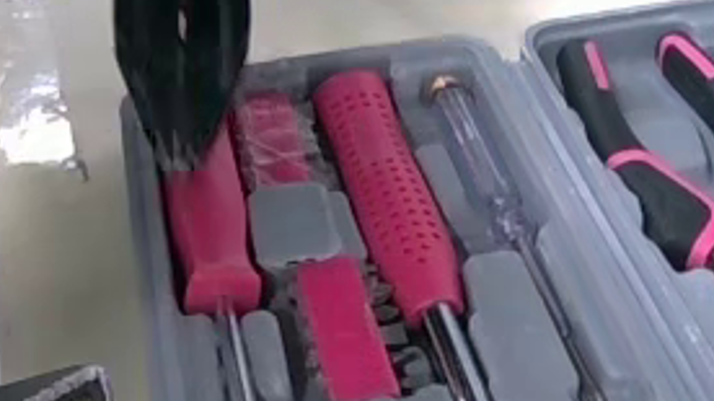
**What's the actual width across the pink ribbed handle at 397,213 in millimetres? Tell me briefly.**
21 mm

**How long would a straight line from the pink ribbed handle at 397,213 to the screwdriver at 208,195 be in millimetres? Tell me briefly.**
50 mm

